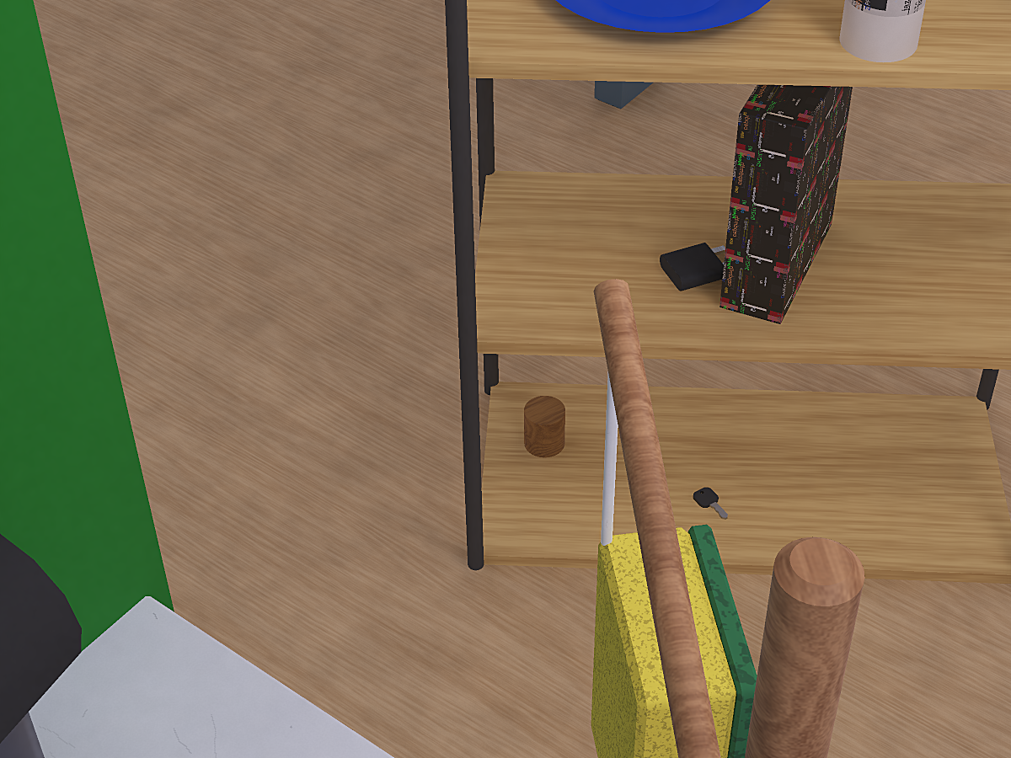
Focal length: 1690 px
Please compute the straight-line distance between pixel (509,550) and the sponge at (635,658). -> 1.29 meters
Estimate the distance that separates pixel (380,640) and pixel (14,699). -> 1.17 meters
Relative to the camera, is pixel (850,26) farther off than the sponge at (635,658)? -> yes
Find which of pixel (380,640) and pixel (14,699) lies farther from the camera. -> pixel (380,640)
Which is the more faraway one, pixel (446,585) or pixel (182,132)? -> pixel (182,132)
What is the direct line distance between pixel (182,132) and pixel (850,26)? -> 1.19 meters
